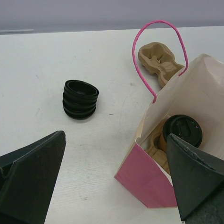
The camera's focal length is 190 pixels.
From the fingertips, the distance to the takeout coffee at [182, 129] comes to 289mm.
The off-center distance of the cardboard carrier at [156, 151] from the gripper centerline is 90mm to the right.
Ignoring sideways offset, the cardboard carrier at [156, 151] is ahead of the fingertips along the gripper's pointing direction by 140mm.
